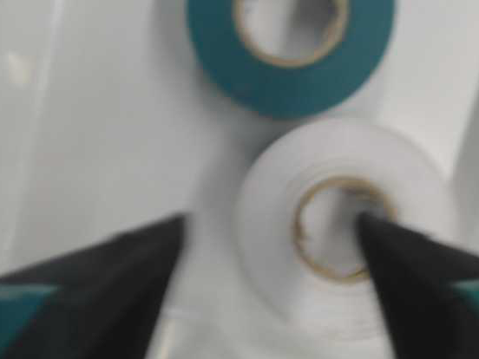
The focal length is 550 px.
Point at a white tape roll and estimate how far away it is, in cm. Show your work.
Position in the image: (333, 165)
Endpoints: (272, 305), (405, 139)
Span in the image = √((405 - 272)² + (305 - 139)²) = 213 px
True span ≈ 7.5 cm
Distance = focal length × true span / span in the image = 550 × 7.5 / 213 = 19.4 cm
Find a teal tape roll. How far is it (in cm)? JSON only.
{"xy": [275, 90], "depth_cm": 19.0}
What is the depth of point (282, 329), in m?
0.219
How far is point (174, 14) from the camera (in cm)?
20.7
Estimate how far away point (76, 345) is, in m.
0.099
